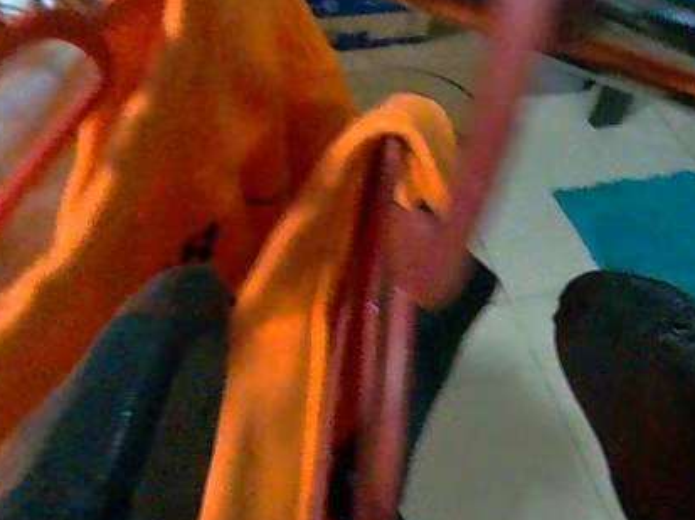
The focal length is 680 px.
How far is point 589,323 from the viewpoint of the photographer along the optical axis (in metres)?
0.092

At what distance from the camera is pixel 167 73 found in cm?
19.8

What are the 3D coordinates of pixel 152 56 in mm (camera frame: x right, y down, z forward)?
(-58, -60, 198)

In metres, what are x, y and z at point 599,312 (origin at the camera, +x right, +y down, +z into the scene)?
(0.033, 0.007, 0.090)

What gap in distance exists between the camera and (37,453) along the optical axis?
2.40 inches

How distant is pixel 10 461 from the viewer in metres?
0.061

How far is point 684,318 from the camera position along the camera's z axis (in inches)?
3.10

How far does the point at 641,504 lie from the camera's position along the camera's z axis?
0.081 m

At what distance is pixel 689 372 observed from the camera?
71 millimetres

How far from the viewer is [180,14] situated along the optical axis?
0.198 meters

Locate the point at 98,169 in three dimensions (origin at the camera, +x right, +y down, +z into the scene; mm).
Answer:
(-65, -24, 177)

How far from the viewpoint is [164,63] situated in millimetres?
197
